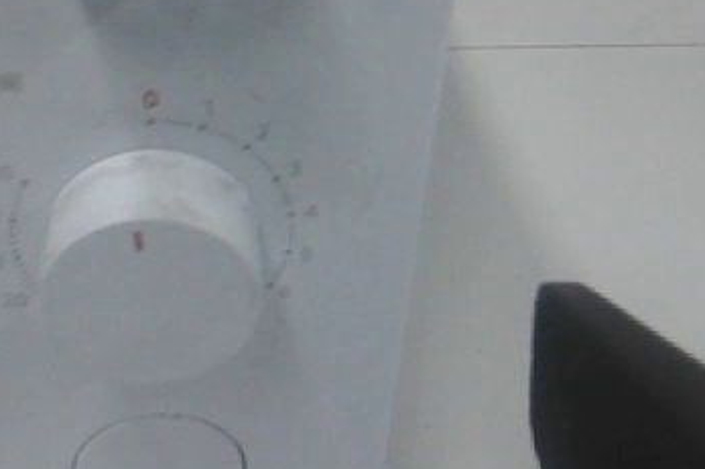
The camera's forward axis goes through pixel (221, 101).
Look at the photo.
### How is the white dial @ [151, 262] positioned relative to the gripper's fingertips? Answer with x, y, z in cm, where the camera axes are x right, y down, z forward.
(-1.6, -1.4, 4.2)

